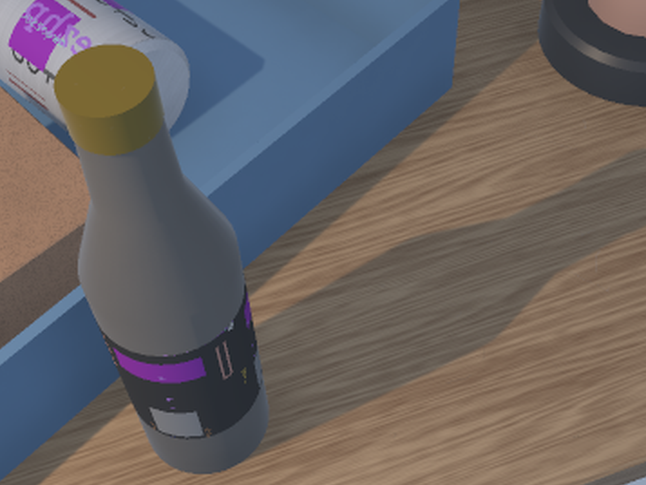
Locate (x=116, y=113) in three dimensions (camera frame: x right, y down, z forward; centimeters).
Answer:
(-6.0, -3.8, 30.0)

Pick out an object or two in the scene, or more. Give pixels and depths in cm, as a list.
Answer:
- can [57, 24]: 54.5 cm
- bottle [161, 270]: 35.4 cm

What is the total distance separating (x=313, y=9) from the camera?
65.0 centimetres

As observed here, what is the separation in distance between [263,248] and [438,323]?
0.334ft

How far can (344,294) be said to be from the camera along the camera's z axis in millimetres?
534

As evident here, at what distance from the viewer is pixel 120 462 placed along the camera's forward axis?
485 millimetres

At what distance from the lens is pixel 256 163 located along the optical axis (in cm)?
49.3

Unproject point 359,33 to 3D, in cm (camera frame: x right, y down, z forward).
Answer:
(2.2, -12.9, 63.4)

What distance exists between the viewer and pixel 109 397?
505mm

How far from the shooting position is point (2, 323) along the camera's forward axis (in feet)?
1.631

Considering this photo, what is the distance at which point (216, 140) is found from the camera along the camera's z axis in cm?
59.1

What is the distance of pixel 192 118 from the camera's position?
1.973ft
